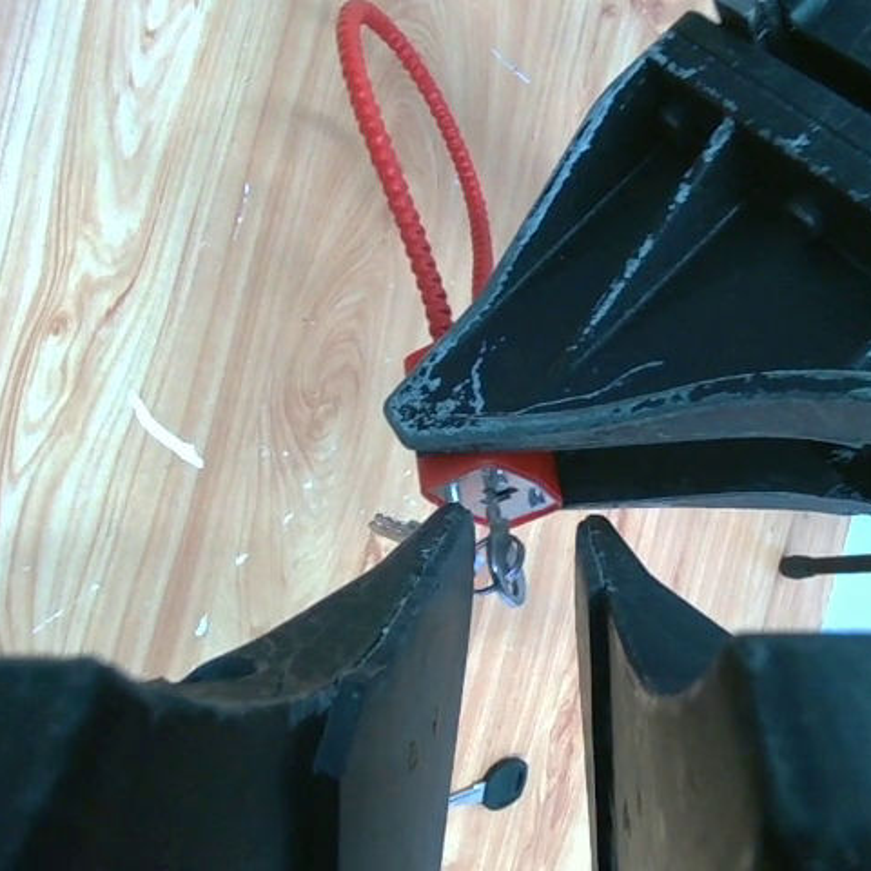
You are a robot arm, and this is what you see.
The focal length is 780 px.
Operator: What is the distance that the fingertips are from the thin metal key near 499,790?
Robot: The distance from the fingertips to the thin metal key near 499,790 is 12.1 in.
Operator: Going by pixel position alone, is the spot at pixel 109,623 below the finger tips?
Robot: Yes.
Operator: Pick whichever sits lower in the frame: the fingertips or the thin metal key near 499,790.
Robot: In the frame, the thin metal key near 499,790 appears lower than the fingertips.
